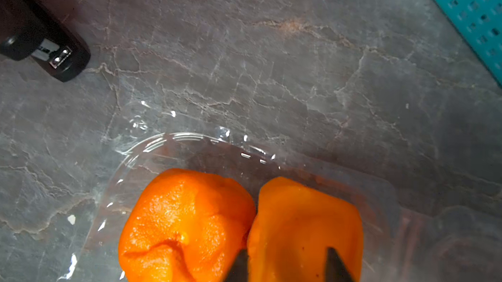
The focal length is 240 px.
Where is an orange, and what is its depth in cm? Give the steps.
Position in the image: (305, 222)
Edge pixels: (248, 237), (361, 266)
Apparent size = sqrt((361 - 248)^2 + (266 - 237)^2) = 117 px
Real size: about 5.7 cm
Depth = focal length * real size / apparent size = 240 * 5.7 / 117 = 11.7 cm
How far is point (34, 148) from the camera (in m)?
0.184
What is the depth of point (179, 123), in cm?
18.6
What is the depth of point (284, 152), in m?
0.182
